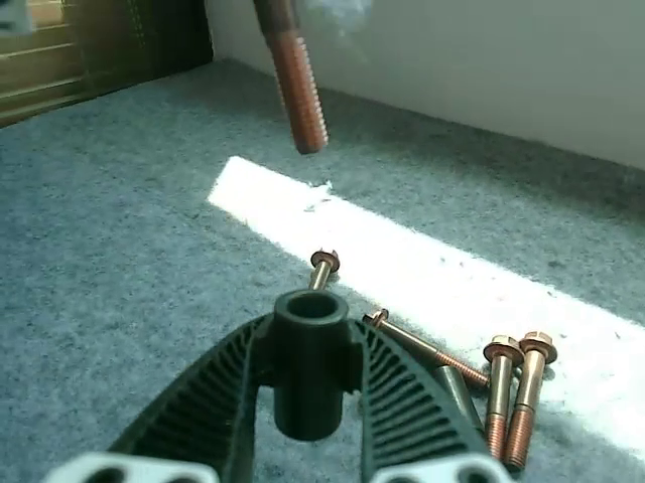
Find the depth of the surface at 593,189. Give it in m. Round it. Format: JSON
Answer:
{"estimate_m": 0.38}
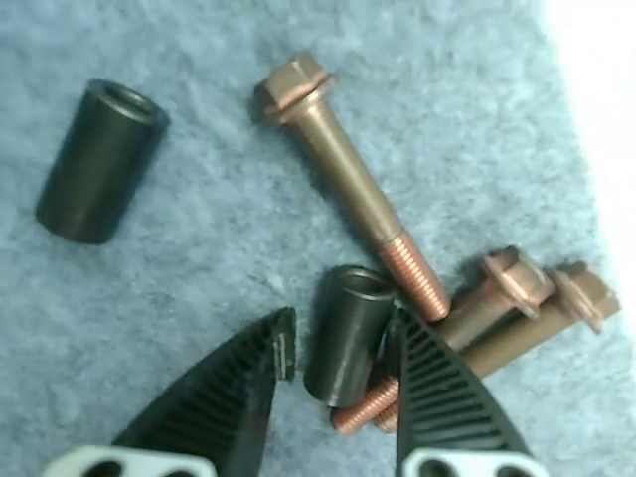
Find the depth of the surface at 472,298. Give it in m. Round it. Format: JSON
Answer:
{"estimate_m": 0.12}
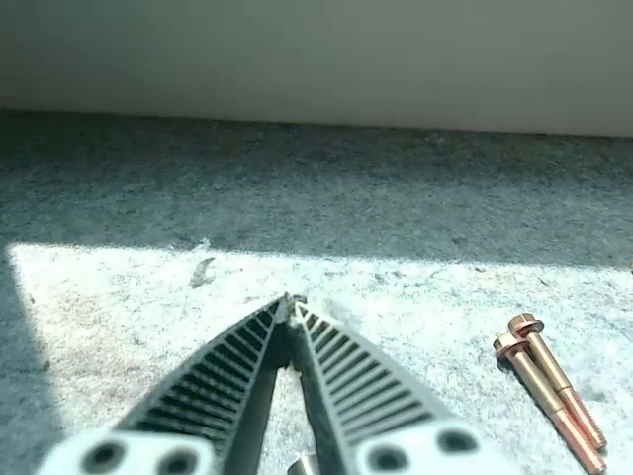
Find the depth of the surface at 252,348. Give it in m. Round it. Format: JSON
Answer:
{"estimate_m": 0.11}
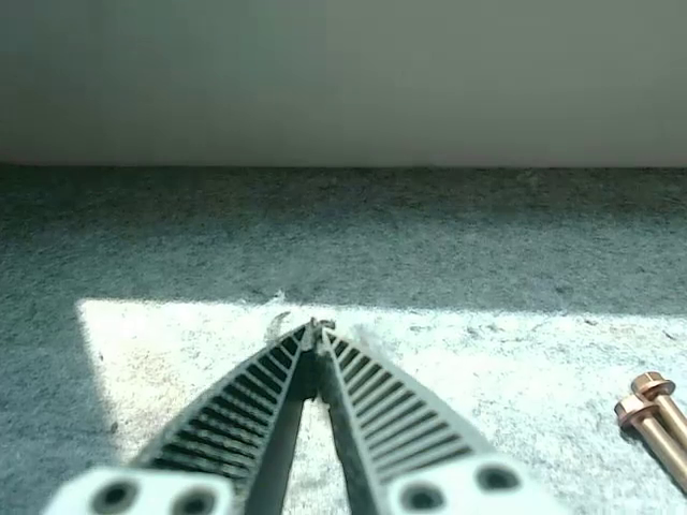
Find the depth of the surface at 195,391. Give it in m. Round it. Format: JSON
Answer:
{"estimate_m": 0.26}
